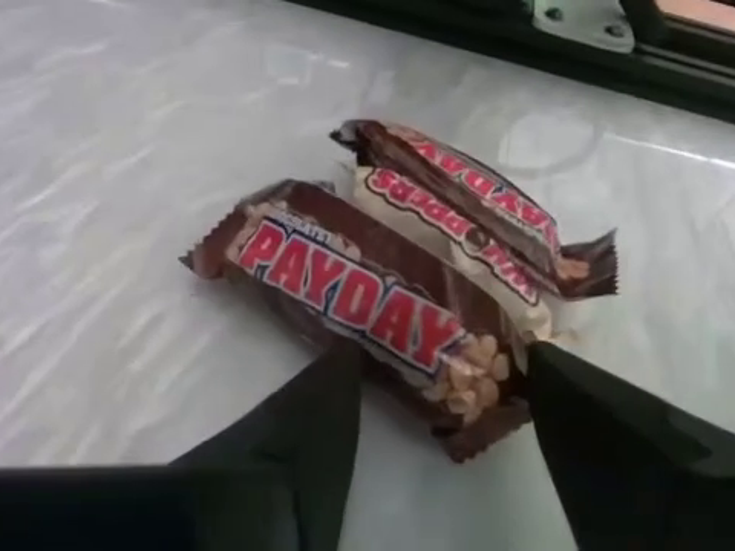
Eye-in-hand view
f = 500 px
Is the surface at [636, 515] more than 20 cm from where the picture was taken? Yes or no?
No
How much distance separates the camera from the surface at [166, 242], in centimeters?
13.6 cm
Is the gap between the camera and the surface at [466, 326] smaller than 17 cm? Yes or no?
Yes
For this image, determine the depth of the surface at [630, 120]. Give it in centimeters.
21.5 cm
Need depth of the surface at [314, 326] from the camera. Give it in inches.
4.3 in
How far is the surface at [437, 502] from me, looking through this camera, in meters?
0.104 m
